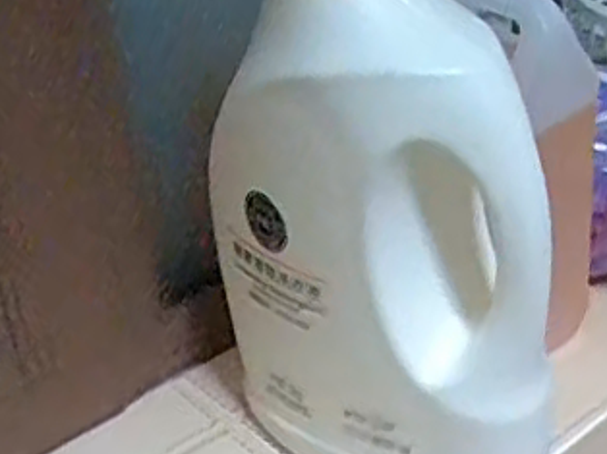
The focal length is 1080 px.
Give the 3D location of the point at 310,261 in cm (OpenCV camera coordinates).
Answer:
(0.3, 1.6, 51.3)

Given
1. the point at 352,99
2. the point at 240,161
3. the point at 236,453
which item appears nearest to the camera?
the point at 352,99

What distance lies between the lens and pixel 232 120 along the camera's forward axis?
524 millimetres

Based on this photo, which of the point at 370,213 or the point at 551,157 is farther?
the point at 551,157

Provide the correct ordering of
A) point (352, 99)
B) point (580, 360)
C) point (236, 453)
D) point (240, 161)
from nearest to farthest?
point (352, 99) → point (240, 161) → point (236, 453) → point (580, 360)

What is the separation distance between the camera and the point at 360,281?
0.50m

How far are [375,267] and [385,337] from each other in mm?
36

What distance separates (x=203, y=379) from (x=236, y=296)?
99 mm

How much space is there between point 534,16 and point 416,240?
6.45 inches

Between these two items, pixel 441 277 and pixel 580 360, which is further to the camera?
pixel 580 360

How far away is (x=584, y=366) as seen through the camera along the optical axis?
70.2 cm

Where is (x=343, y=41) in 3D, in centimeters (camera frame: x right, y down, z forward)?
(1.8, -8.3, 48.0)

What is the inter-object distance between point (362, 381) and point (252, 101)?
0.15 metres

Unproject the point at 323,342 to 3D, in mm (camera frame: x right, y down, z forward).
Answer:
(10, 57, 535)

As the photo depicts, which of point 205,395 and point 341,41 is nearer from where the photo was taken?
point 341,41

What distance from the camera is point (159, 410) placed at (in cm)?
65.6

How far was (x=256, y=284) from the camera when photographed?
0.56m

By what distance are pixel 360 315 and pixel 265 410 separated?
12.4 centimetres

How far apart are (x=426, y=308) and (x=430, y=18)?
0.438ft

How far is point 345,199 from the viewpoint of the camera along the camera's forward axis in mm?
483

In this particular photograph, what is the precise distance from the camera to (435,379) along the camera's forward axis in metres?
0.51

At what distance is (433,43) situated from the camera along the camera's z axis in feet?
1.53

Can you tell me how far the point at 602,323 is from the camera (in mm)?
696
